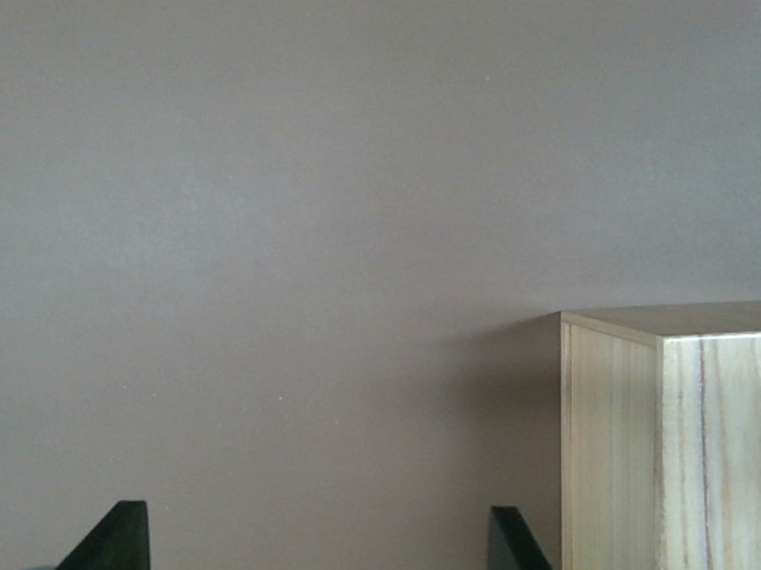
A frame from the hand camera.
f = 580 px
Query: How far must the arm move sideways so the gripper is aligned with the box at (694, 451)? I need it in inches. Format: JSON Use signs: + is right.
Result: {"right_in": 10.2}
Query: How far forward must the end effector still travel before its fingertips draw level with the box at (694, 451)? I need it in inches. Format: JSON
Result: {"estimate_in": 10.1}
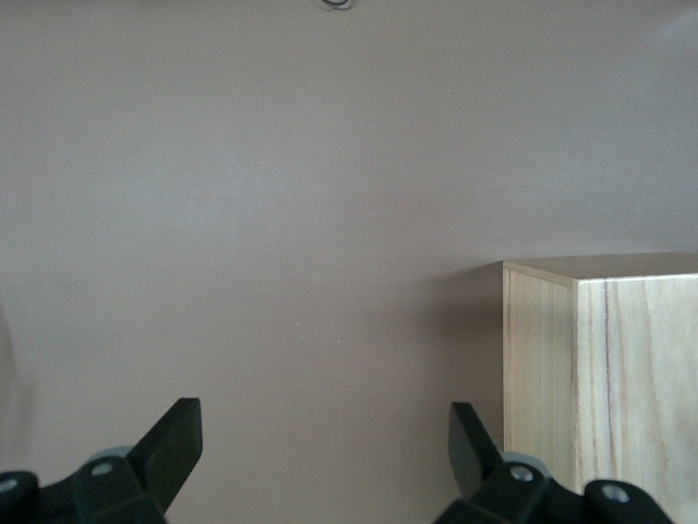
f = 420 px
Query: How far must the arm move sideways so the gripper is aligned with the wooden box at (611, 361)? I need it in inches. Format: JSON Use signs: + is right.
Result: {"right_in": 10.7}
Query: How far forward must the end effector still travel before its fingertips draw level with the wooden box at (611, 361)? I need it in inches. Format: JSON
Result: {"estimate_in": 10.1}
